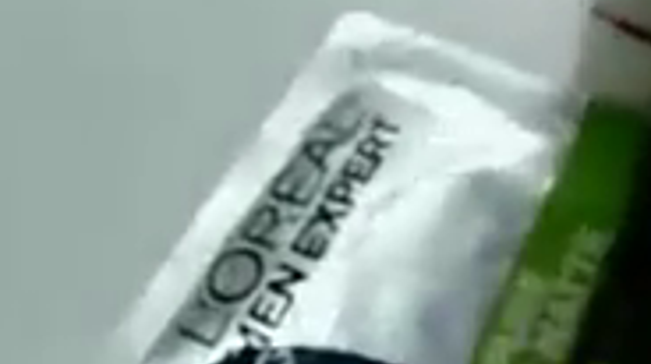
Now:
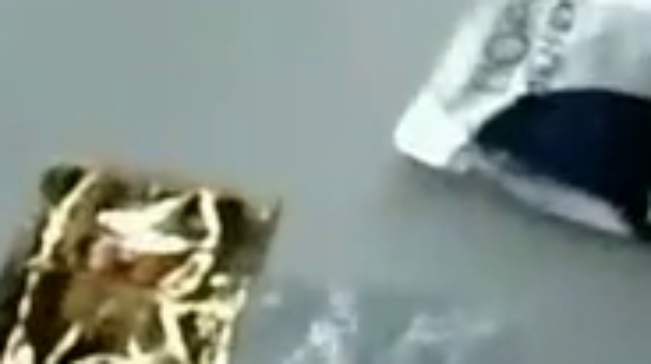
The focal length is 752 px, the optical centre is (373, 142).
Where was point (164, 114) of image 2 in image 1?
out of view
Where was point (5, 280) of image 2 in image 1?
out of view
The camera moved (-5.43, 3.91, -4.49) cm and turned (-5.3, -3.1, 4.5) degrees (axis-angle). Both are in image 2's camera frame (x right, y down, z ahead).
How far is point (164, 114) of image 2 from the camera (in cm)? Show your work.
Match in image 1: out of view, so can't triangulate
Depth ≈ 19.4 cm
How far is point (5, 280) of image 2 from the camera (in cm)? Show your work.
Match in image 1: out of view, so can't triangulate
Depth ≈ 17.1 cm
